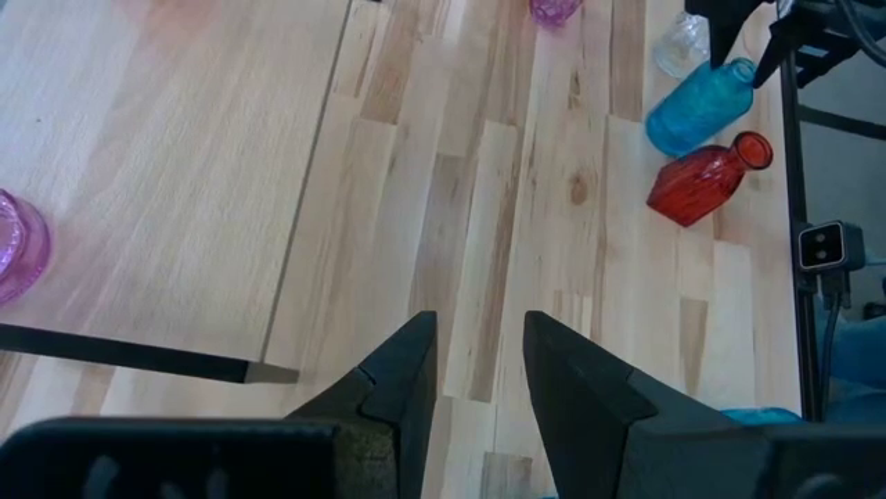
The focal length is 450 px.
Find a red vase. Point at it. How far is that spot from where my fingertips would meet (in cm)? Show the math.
Where the fingertips would meet: pixel (487, 332), depth ≈ 11.0 cm
Red vase: pixel (699, 179), depth ≈ 42.3 cm
Forward = object depth - fingertip depth = 42.3 - 11.0 = 31.3 cm
Right of the fingertips ≈ 23.1 cm
Down from the fingertips ≈ -8.9 cm
Distance = √(forward² + right² + down²) = √(31.3² + 23.1² + (-8.9)²) = 39.9 cm
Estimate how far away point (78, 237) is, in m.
0.243
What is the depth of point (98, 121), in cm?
26.2
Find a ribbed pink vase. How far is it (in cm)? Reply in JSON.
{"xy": [25, 243], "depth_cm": 22.5}
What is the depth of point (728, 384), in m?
0.439
